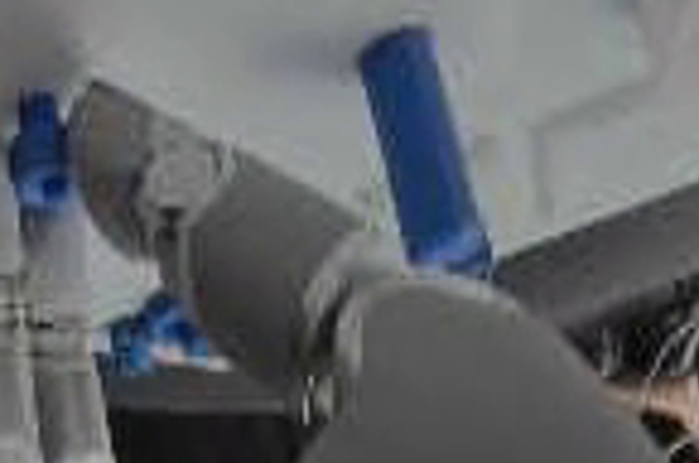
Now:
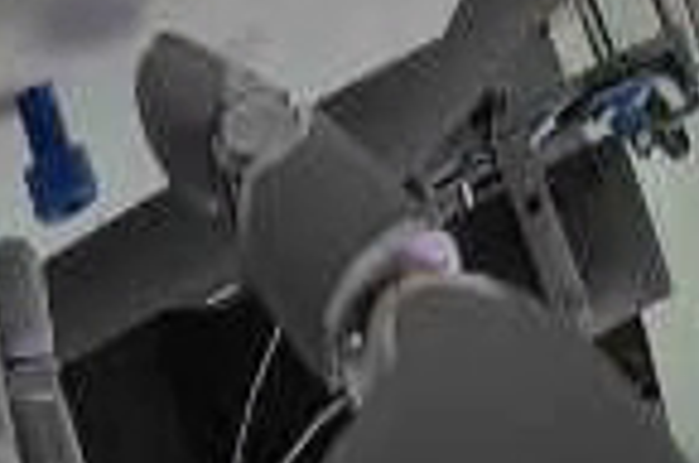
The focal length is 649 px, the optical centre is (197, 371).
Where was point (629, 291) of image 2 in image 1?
out of view
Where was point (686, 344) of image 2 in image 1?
out of view
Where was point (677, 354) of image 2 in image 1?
out of view
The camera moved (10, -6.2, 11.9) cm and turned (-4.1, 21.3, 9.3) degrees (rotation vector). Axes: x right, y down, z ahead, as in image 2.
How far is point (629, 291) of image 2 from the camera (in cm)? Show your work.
Match in image 1: out of view, so can't triangulate
Depth ~ 117.1 cm
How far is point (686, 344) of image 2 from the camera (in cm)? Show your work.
Match in image 1: out of view, so can't triangulate
Depth ~ 304.7 cm
